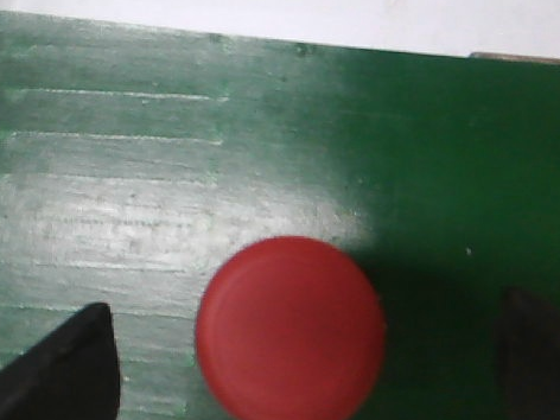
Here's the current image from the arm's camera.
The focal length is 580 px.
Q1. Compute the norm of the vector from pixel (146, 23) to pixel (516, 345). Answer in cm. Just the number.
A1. 23.3

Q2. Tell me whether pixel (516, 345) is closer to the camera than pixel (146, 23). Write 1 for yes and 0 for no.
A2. 1

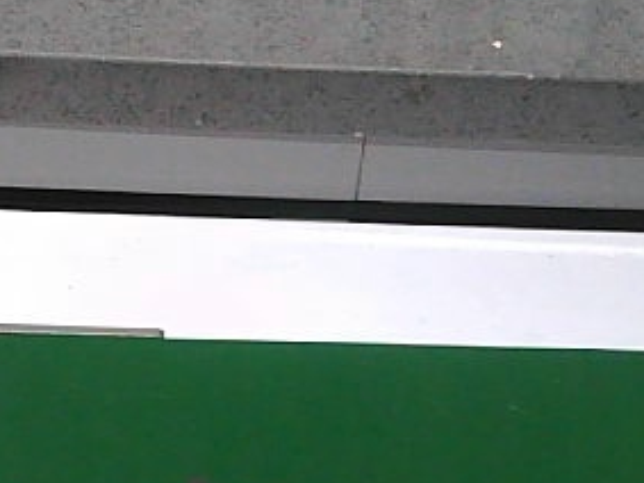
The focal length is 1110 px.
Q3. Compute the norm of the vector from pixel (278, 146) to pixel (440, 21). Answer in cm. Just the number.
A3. 10.9

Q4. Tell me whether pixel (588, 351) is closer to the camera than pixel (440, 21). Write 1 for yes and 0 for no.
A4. 1

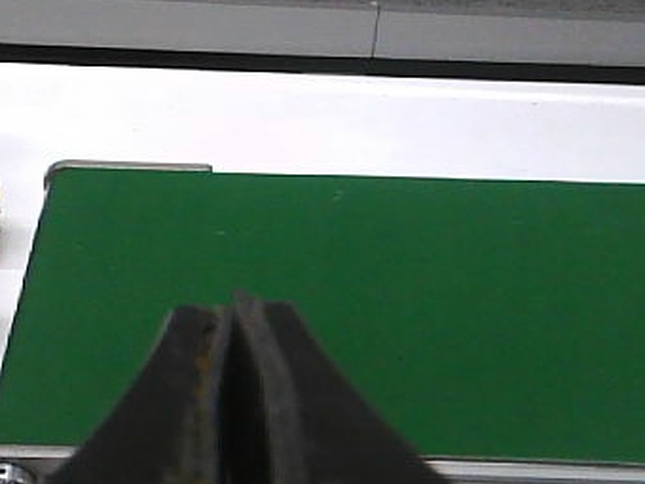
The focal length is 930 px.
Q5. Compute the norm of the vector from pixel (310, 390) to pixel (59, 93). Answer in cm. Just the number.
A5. 52.6

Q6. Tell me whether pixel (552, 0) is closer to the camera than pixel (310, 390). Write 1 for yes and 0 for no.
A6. 0

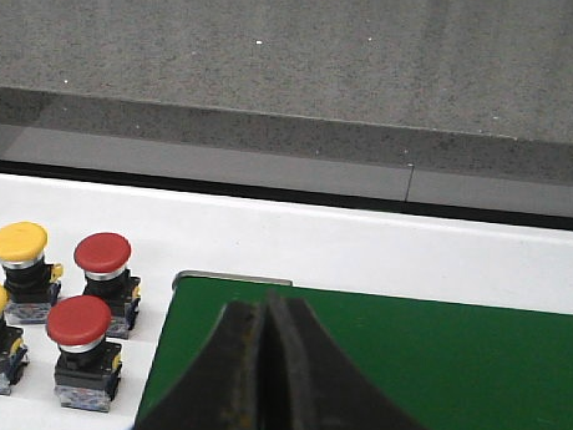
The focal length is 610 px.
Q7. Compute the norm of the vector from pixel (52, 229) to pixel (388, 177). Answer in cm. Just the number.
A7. 30.8

